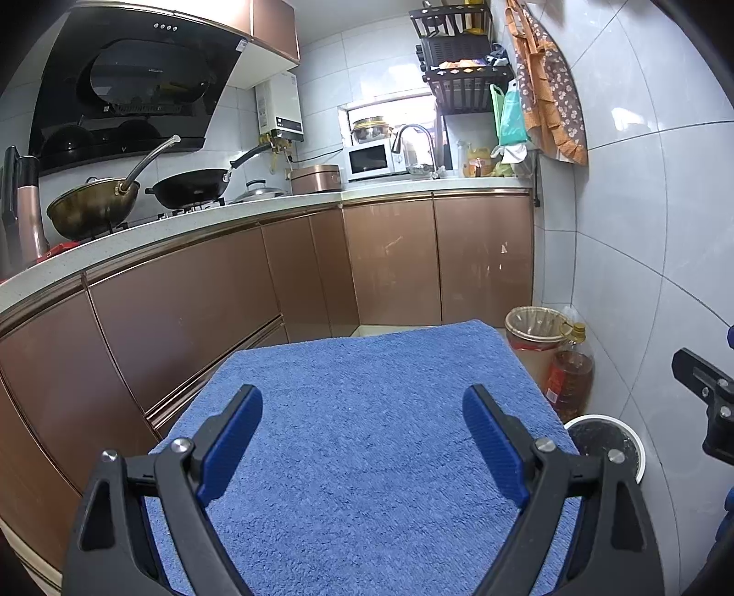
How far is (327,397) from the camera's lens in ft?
1.398

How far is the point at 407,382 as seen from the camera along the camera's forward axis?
1.414 ft

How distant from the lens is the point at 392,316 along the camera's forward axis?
4.801 ft

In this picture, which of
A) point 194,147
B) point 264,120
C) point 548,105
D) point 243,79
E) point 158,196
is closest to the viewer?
point 548,105

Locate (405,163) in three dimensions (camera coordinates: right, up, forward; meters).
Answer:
(0.265, 0.902, 1.575)

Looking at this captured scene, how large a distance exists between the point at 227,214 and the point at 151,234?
0.795 feet

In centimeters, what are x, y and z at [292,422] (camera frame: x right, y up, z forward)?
(-10.2, -16.6, 37.9)

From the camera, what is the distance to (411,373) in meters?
0.451

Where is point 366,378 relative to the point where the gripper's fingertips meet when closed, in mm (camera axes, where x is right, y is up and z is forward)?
(6, -82, 327)

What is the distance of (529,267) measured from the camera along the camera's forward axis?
3.662 feet

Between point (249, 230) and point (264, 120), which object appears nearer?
point (249, 230)

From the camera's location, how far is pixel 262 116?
4.524ft

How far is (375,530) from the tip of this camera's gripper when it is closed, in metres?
0.196

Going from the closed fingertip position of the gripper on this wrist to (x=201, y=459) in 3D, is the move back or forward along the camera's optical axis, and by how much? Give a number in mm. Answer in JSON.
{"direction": "back", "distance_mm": 67}

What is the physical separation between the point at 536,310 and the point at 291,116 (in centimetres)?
181.4

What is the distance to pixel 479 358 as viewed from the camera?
450mm

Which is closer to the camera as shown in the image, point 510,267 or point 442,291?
point 510,267

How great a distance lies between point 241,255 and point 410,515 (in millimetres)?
745

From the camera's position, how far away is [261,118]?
4.548ft

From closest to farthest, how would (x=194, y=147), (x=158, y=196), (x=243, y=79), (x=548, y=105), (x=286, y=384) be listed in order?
1. (x=286, y=384)
2. (x=548, y=105)
3. (x=158, y=196)
4. (x=194, y=147)
5. (x=243, y=79)

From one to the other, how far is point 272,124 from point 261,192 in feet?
1.815

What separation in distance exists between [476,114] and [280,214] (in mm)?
1378

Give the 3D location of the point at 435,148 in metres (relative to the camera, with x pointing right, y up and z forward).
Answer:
(0.452, 0.994, 1.505)

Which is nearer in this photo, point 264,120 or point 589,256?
point 589,256

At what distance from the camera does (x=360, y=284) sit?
145.3 cm

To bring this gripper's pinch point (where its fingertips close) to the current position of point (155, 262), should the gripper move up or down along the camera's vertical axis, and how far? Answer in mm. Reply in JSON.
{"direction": "up", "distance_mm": 136}

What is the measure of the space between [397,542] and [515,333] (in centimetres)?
84.4
